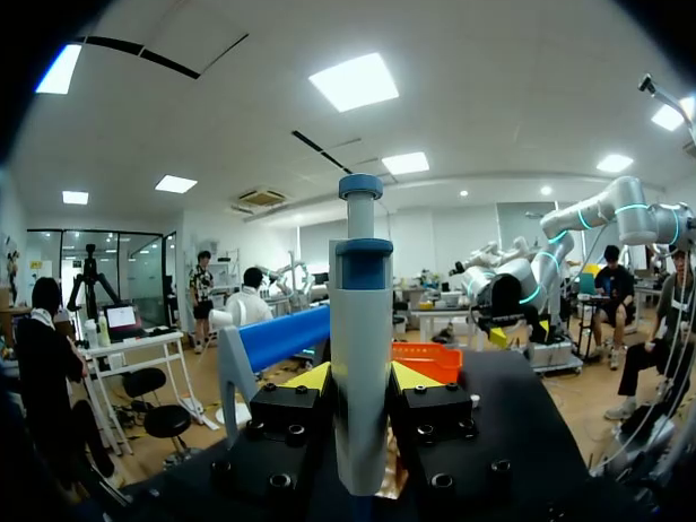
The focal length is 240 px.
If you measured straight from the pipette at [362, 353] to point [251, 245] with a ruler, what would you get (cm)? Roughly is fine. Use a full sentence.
Measured in 3D, the distance from the pipette at [362, 353] to point [251, 245] is 586 cm.
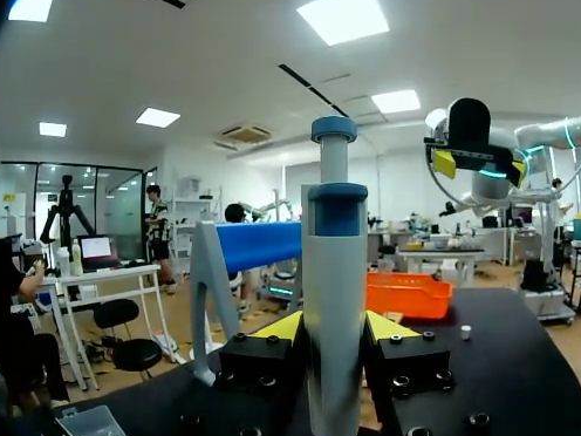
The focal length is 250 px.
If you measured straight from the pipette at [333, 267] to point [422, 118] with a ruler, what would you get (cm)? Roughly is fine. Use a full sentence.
Measured in 3D, the distance from the pipette at [333, 267] to point [422, 118] is 424 cm.
